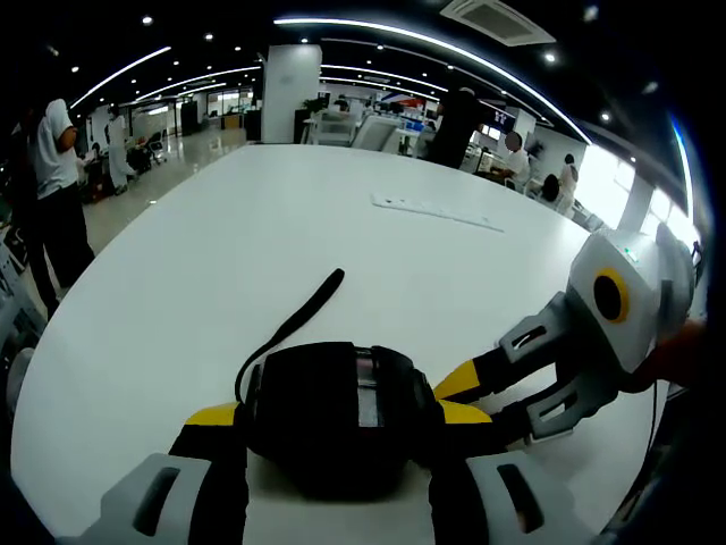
Guess how far the tape measure at pixel (x=342, y=396) is from the lens. Round it. Reply in plain English.
Answer:
The camera is 3 in from the tape measure at pixel (x=342, y=396).
I'd like to know the distance between the tape measure at pixel (x=342, y=396) and the spot at (x=335, y=82). Round it. Reply in plain English.
Answer:
I'd say 254 in.
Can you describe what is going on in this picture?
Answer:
A gripper with yellow-tipped fingers is around a black object with a strap on a white tabletop, and a second grey and yellow gripper reaches in from the right. Behind it is a large open office with strip lights on a dark ceiling. Several people are standing or sitting around the room.
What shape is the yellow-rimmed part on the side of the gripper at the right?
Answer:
It is round.
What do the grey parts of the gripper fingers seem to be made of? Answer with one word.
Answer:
Plastic
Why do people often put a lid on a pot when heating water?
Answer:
To make it boil faster
